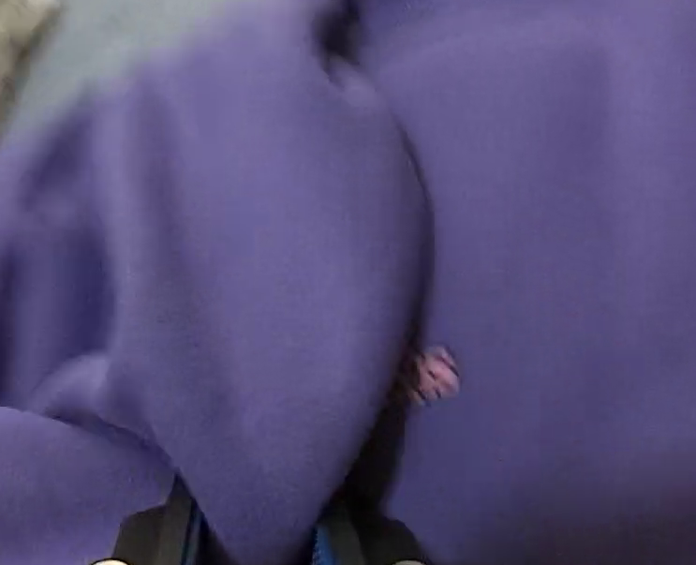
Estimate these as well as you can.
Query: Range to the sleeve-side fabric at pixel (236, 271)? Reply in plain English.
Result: Close to 11.8 centimetres.
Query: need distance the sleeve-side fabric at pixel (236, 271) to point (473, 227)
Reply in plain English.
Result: I'd say 5.2 centimetres.
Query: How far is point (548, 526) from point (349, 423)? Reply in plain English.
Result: It comes to 4.4 centimetres.
